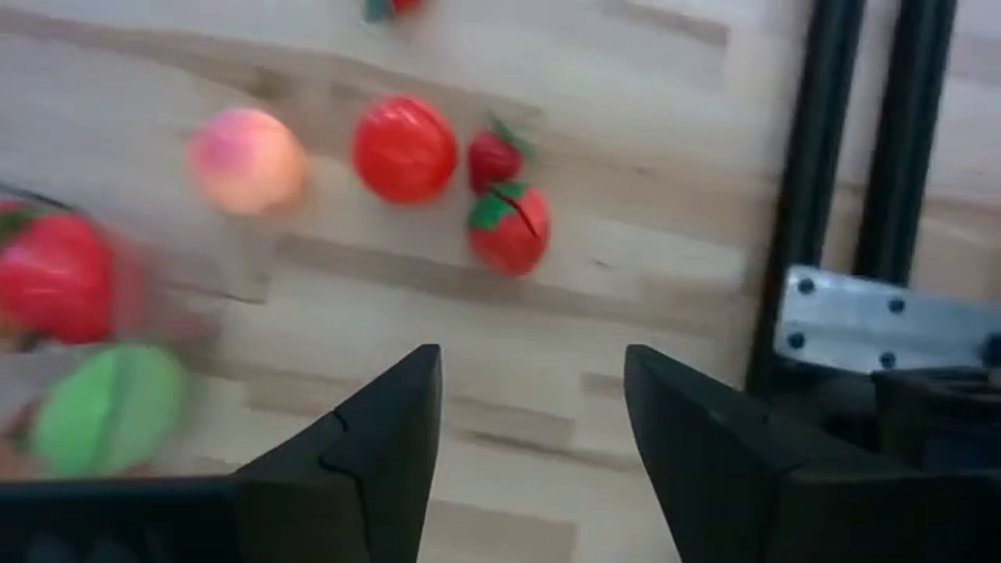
What's the camera depth reading for the strawberry @ (498, 154)? Use metres.

0.265 metres

I'm curious how wide the red tomato @ (404, 138) is. Use metres.

0.052 metres

For the strawberry @ (498, 154), is its width over 0.07 metres? Return a boolean.

false

Tell me the distance from the camera to the red tomato @ (404, 138). Use metres.

0.252 metres

